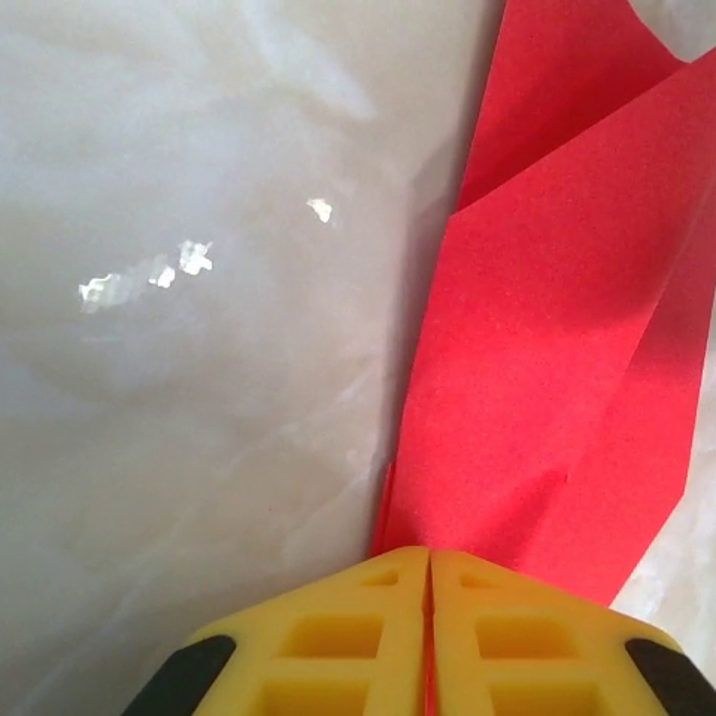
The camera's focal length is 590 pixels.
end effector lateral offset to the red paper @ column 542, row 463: Right by 0.021 m.
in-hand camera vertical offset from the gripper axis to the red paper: Up by 0.008 m.
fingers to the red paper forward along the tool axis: 0.020 m.
